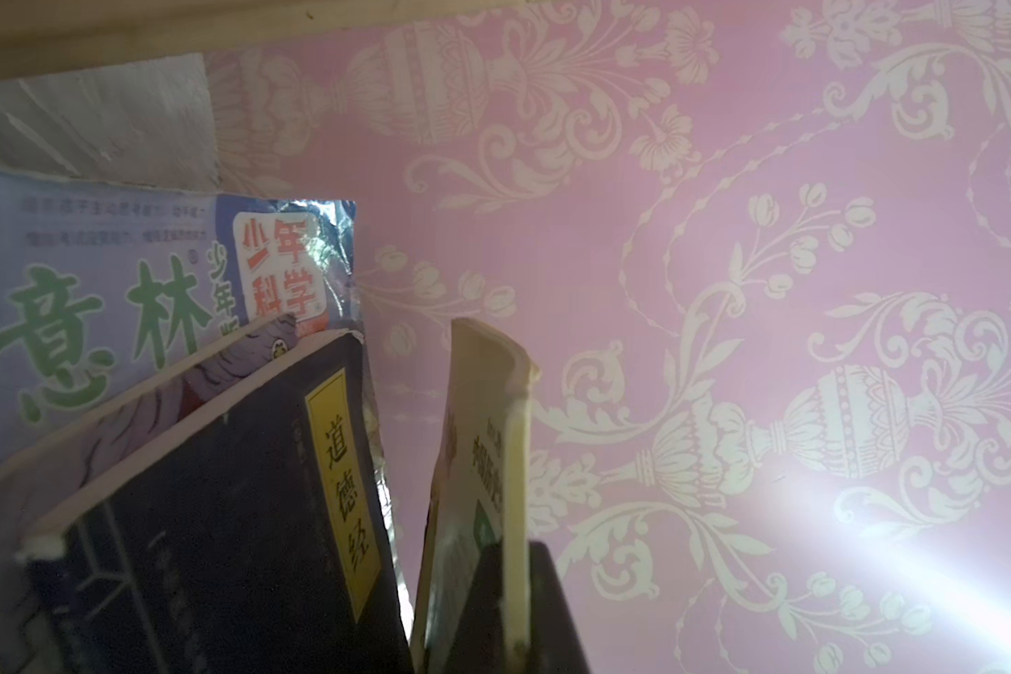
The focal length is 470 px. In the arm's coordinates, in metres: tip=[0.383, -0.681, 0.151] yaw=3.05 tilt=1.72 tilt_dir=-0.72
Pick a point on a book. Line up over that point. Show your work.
Book: pixel (212, 571)
Where the gripper would land: (121, 652)
Offset right in the image ≈ -0.012 m (measured in the arm's xy plane; from this camera angle, the point appears right of the landing spot)
Offset up in the image ≈ 0.021 m
Image right, in the arm's axes = (cos(yaw), sin(yaw)) = (cos(3.05), sin(3.05)) = (-0.996, 0.091)
Image up, in the arm's axes = (-sin(yaw), cos(yaw)) = (-0.091, -0.996)
Move = offset right × image right + offset up × image up = -0.012 × (-0.996, 0.091) + 0.021 × (-0.091, -0.996) = (0.010, -0.022) m
Goal = tip + move = (0.383, -0.681) + (0.010, -0.022) = (0.393, -0.703) m
Distance to move = √(0.010² + (-0.022)²) = 0.024 m
Lined up before the move (within 0.02 m)? 0.024 ≥ 0.02, so no
